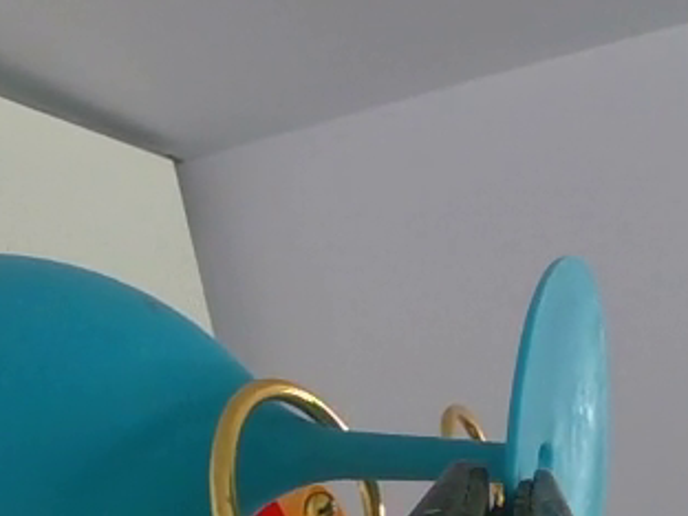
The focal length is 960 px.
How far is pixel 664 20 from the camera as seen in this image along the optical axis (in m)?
0.846

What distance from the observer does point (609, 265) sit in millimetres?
867

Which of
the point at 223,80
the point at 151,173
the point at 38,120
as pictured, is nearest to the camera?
the point at 38,120

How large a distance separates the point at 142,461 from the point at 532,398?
0.188 ft

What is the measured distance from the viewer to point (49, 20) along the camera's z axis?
67.3 cm

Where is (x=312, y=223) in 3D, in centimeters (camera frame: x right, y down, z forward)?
(-2.7, -3.1, 95.6)

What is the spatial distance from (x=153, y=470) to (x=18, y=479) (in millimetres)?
17

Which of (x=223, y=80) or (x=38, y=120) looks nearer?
(x=38, y=120)

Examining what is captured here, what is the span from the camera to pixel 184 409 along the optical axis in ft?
0.493

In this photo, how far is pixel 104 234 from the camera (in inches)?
31.45

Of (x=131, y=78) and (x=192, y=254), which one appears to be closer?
(x=131, y=78)

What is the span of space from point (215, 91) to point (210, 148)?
5.88 inches

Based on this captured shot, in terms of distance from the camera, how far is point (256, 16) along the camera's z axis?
28.05 inches

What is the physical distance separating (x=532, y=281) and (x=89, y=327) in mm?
763

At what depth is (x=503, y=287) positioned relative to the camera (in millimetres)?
894

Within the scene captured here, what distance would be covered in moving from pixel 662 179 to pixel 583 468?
745 millimetres

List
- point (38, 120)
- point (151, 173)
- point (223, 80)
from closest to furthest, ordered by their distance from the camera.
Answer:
point (38, 120) → point (223, 80) → point (151, 173)

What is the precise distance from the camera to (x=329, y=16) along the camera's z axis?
2.399 feet

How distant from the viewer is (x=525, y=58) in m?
0.879

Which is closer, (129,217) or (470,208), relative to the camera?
(129,217)

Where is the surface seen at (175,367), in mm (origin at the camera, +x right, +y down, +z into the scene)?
(-25, 17, 155)

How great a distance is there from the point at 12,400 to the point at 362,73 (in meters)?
0.737

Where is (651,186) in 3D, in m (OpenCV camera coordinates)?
(0.283, -0.068, 0.862)
